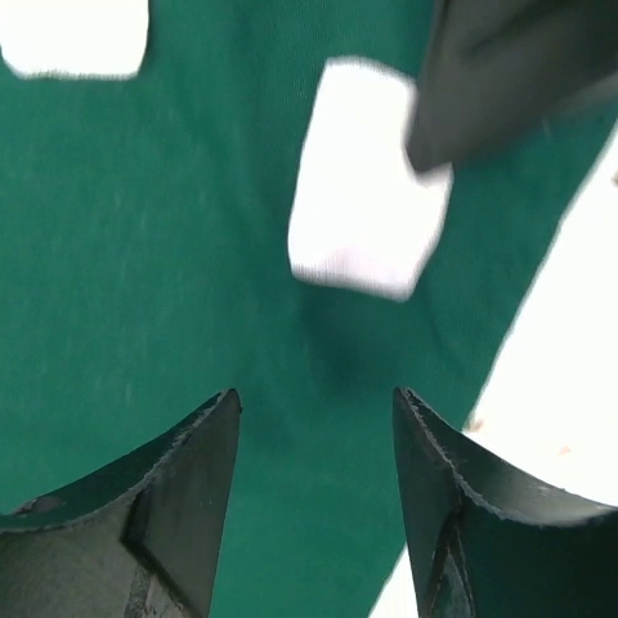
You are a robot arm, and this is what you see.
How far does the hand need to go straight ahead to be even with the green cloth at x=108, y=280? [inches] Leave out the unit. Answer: 1.9
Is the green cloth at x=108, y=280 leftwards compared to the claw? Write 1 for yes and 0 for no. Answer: 1
